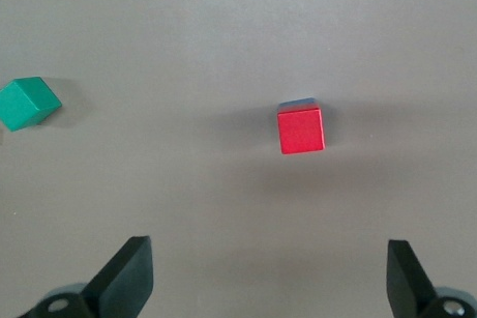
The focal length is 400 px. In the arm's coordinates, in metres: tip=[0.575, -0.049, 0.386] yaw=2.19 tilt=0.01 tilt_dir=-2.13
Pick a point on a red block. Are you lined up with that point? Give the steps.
Red block: at (300, 118)
Where the gripper would land: (288, 127)
Gap right in the image ≈ 0.013 m
Gap up in the image ≈ 0.010 m
Image right, in the arm's axes = (cos(yaw), sin(yaw)) = (cos(2.19), sin(2.19)) = (-0.580, 0.814)
Image up, in the arm's axes = (-sin(yaw), cos(yaw)) = (-0.814, -0.580)
Move = gap right × image right + gap up × image up = 0.013 × (-0.580, 0.814) + 0.010 × (-0.814, -0.580) = (-0.016, 0.005) m
Goal = tip + move = (0.575, -0.049) + (-0.016, 0.005) = (0.559, -0.044) m
Distance to move = √((-0.016)² + 0.005²) = 0.017 m
Lined up (within 0.02 m)? 0.017 < 0.02, so yes
